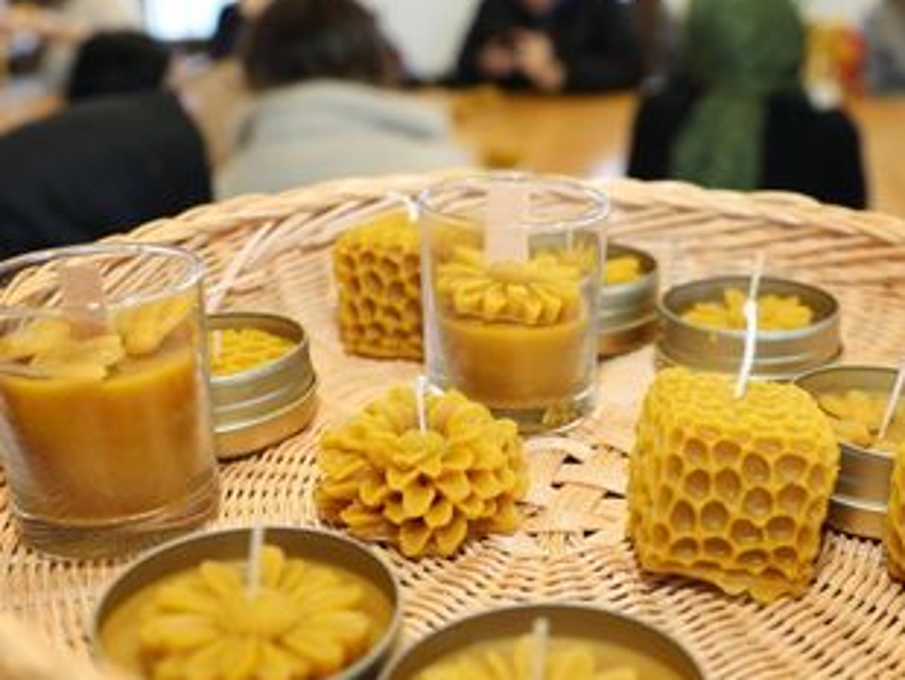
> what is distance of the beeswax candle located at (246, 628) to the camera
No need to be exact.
Roughly 36 centimetres
